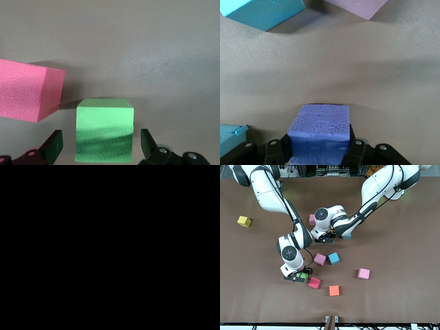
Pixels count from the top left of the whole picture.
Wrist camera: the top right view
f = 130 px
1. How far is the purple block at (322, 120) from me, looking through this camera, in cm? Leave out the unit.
13.2
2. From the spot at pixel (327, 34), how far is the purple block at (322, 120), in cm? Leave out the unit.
10.1
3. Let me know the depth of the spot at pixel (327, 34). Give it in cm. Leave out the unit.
16.1
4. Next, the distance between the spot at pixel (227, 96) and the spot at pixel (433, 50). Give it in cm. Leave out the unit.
27.4
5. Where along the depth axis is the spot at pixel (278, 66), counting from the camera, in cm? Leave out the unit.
17.1
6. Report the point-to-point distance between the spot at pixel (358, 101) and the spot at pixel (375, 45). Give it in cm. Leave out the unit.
7.5
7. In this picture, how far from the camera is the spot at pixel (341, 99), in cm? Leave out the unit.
17.7
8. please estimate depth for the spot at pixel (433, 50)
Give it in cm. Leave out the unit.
16.1
